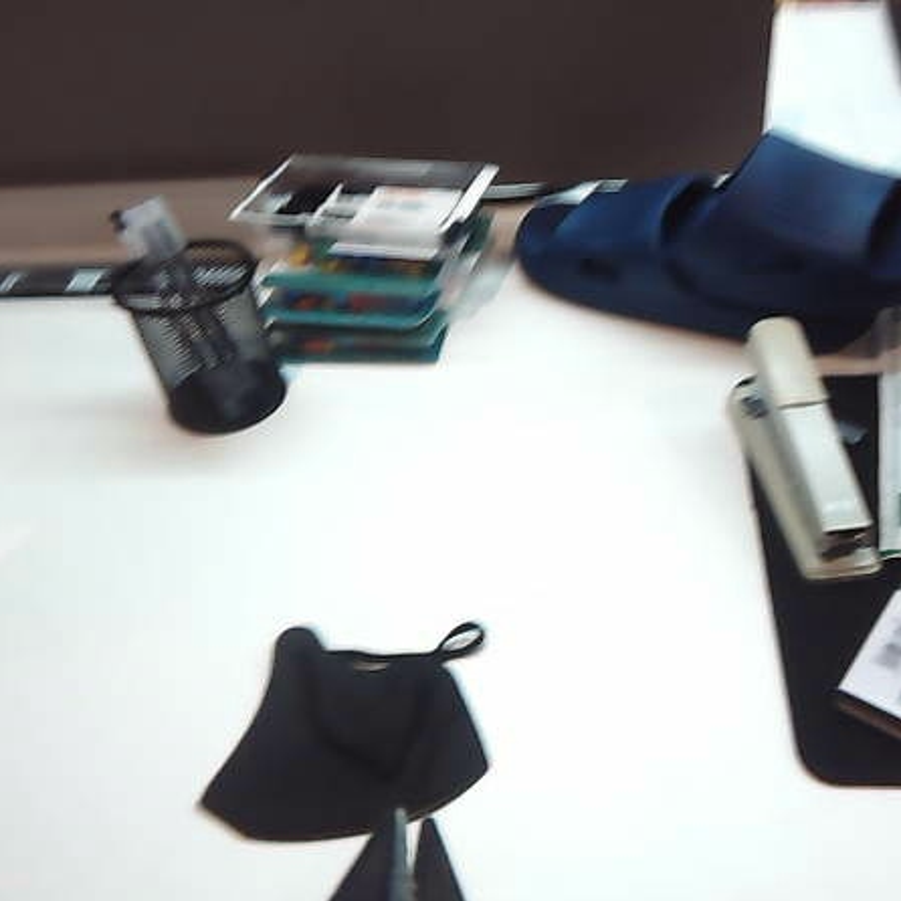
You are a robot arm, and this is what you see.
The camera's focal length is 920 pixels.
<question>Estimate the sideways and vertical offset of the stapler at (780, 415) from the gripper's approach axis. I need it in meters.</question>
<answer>right 0.155 m and down 0.146 m</answer>
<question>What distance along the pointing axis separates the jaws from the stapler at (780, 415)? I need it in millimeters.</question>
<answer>381 mm</answer>
